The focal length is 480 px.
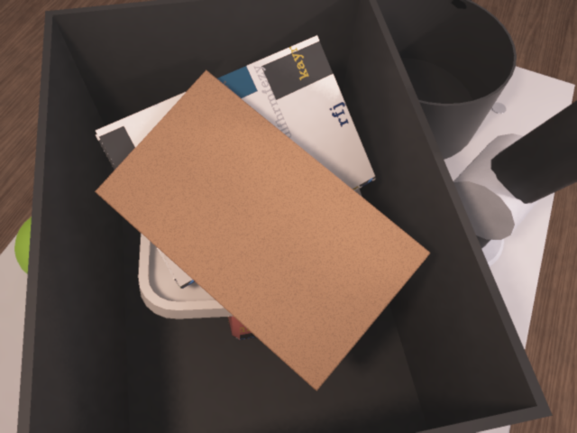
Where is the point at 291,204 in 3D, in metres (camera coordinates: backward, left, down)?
(-0.353, -0.002, -0.009)

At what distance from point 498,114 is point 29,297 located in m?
0.62

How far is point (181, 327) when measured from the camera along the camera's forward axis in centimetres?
51.4

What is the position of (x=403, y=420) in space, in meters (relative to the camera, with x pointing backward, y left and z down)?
(-0.476, -0.114, 0.203)

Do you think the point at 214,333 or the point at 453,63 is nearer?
the point at 214,333

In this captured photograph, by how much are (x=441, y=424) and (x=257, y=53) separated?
408 mm

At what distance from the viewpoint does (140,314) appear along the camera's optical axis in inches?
20.43

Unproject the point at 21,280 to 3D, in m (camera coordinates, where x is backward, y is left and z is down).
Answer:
(-0.536, 0.300, 0.071)

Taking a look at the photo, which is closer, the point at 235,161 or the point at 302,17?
the point at 235,161

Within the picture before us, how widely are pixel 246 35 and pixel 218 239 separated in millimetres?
242

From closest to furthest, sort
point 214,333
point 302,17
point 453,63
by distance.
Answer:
point 302,17
point 214,333
point 453,63

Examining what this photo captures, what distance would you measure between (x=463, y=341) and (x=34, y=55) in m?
2.10

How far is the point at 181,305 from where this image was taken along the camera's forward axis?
39.5 cm

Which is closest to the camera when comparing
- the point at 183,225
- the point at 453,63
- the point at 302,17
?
the point at 183,225

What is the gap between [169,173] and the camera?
36.1 cm

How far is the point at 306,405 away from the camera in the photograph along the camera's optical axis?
0.48 meters

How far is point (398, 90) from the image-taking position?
1.359 feet

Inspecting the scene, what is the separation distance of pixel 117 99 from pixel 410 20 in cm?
40.8

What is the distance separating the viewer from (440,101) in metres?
0.68

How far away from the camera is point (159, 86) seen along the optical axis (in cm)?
52.2

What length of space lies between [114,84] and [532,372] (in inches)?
18.20

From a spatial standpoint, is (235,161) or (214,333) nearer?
(235,161)

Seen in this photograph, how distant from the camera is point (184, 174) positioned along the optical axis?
36.0 cm
